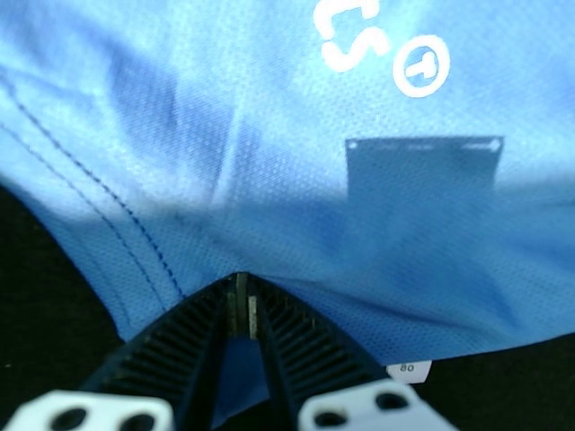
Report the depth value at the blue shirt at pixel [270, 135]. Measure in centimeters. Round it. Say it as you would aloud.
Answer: eleven centimetres
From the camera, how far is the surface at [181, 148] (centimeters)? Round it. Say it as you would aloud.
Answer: eleven centimetres
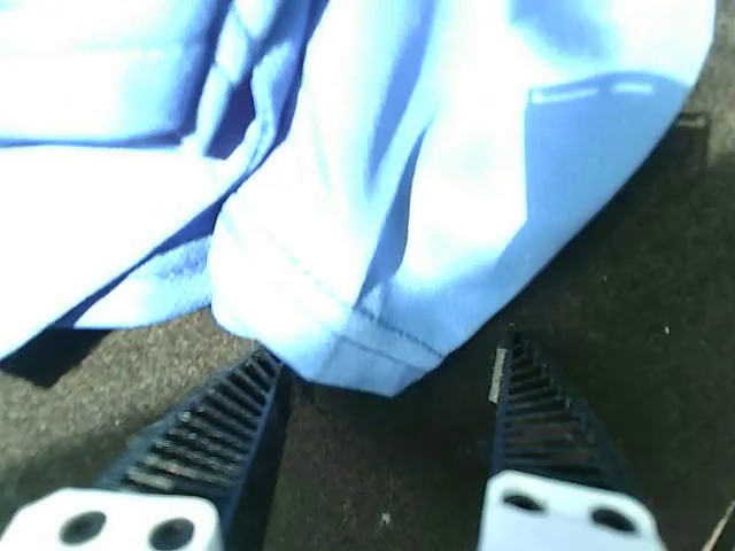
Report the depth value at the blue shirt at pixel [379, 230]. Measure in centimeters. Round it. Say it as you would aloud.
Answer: eleven centimetres
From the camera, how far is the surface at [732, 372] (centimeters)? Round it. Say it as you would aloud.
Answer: fourteen centimetres
